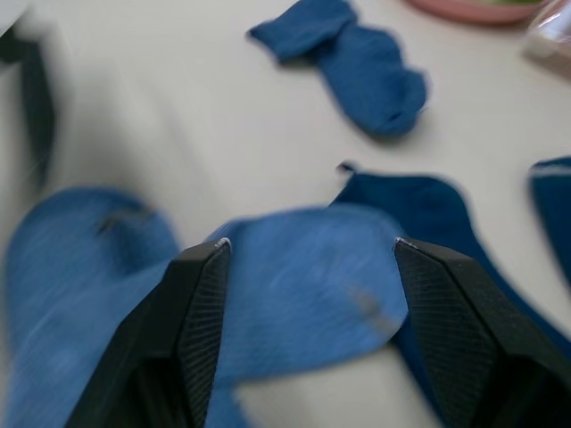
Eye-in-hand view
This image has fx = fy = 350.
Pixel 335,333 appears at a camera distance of 0.16 metres.
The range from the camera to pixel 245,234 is 0.19 metres.
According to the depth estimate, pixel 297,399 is 0.14 metres from the camera.
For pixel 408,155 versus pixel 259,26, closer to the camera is pixel 408,155.
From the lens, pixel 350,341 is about 0.16 metres away.
